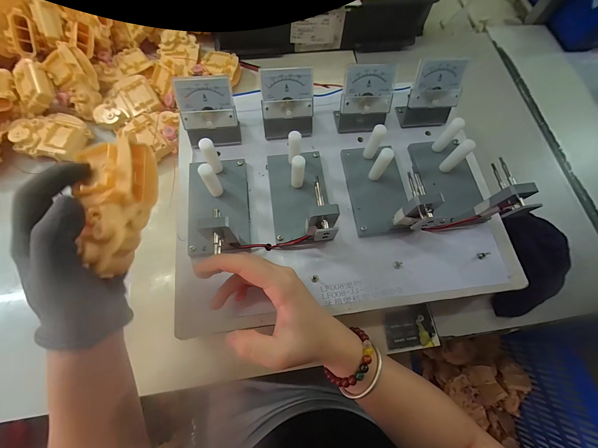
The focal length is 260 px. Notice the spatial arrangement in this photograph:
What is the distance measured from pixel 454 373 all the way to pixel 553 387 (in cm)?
26.3

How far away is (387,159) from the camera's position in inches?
11.36

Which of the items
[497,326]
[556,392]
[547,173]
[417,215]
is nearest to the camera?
[417,215]

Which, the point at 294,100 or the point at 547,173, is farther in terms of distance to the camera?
the point at 547,173

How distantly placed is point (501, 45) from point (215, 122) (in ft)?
2.092

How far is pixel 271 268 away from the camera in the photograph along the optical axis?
0.222 meters

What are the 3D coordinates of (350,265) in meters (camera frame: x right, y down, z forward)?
(0.060, 0.048, 0.296)

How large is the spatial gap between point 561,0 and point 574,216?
0.481m

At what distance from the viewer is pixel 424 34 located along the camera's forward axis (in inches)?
22.10

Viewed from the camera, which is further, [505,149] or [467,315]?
[505,149]

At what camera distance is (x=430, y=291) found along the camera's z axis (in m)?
0.290

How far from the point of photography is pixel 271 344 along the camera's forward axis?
0.651ft

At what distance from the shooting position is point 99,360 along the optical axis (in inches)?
7.88

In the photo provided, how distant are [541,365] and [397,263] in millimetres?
883

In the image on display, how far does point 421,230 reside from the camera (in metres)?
0.316

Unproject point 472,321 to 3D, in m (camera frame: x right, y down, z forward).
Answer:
(0.235, 0.132, 0.346)

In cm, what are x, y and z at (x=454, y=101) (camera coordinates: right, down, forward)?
(20.4, -16.1, 33.5)

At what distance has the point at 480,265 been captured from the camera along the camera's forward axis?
0.301 m

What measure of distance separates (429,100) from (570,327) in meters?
0.764

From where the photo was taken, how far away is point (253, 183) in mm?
330

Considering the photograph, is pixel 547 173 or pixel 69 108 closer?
pixel 69 108

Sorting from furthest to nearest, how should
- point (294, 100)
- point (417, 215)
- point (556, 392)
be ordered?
point (556, 392), point (294, 100), point (417, 215)

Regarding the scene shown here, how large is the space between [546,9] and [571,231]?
0.493 metres
